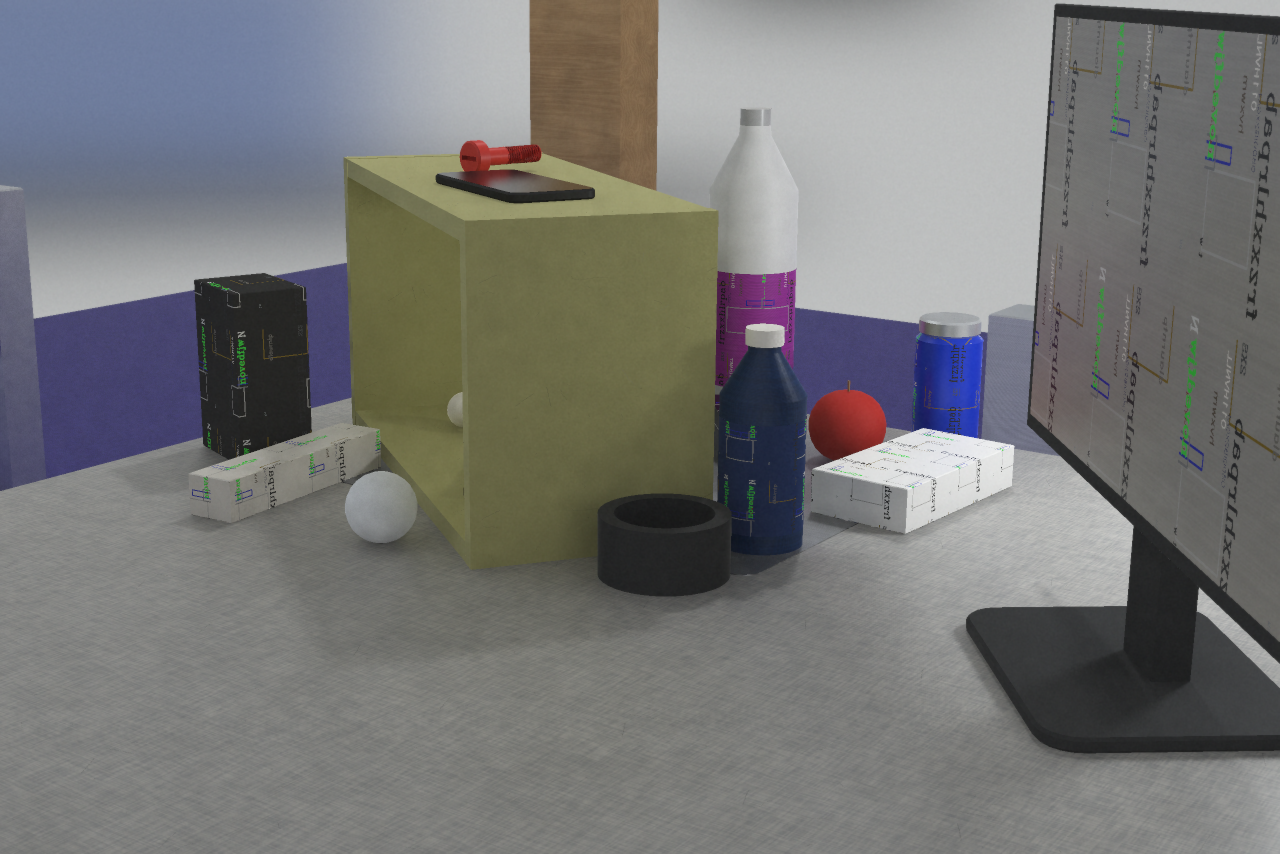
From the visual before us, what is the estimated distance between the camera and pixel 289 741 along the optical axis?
1.025 m

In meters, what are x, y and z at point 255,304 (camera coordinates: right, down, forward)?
(-0.344, -0.109, 1.561)

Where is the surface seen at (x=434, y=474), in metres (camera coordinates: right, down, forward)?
(-0.178, 0.041, 1.511)

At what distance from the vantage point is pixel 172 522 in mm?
1430

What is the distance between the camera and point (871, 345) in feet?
19.872

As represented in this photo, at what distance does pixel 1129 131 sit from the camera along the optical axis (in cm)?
110.3

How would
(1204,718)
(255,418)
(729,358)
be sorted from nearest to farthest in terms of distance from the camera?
1. (1204,718)
2. (255,418)
3. (729,358)

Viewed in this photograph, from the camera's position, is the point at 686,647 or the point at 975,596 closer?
the point at 686,647

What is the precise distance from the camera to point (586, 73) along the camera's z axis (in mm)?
3247

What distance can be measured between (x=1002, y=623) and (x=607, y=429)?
33.3 cm

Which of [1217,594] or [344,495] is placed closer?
[1217,594]

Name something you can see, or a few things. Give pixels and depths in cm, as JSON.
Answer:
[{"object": "bottle", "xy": [763, 447], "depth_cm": 133.7}, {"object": "box", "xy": [911, 480], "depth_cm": 142.8}]

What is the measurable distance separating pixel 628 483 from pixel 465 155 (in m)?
0.368

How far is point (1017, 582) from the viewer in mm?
1305

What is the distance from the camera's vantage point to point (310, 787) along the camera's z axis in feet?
3.175

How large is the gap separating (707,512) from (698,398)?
0.300 ft

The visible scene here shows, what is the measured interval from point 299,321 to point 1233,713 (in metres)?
0.898

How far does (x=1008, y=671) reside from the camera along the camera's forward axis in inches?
43.77
